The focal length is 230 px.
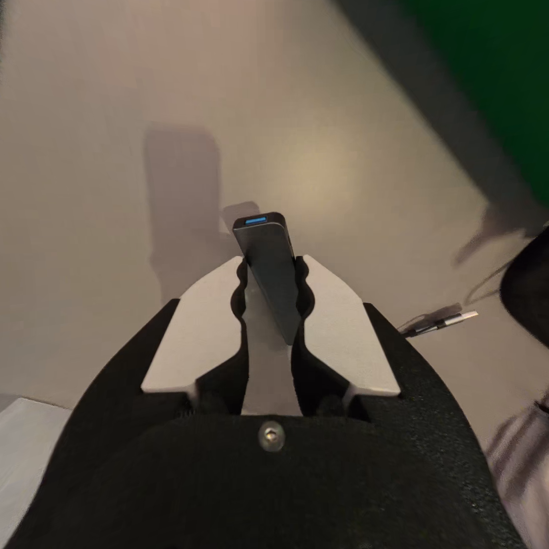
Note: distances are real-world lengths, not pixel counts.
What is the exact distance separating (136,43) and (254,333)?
21.7cm

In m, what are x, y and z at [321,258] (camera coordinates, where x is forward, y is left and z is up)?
(0.195, -0.040, 0.013)

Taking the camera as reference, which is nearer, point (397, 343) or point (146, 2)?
point (397, 343)

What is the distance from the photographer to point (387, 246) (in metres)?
0.195

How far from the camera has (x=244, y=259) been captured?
0.124 metres

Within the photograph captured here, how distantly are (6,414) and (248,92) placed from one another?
34.2cm

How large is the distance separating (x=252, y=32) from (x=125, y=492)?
0.203m

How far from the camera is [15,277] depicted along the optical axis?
0.183m

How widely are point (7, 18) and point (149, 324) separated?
0.192m

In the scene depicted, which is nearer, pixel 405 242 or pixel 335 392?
pixel 335 392

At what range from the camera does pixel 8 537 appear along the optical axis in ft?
0.513

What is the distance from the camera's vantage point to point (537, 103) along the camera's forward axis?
0.393 feet

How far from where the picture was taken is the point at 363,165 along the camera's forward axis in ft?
0.552

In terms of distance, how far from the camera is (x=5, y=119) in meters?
0.143

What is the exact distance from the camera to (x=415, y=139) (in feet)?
0.537

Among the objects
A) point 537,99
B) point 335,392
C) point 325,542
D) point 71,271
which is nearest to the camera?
point 325,542

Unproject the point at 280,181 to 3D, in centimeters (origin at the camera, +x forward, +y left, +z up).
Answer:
(16.9, -0.4, 6.8)

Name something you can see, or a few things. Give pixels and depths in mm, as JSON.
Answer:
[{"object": "pale table", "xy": [326, 148], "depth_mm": 162}, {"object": "slim dark grey USB hub", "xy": [272, 276], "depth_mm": 145}, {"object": "loose silver USB plug", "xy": [463, 316], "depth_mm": 223}]
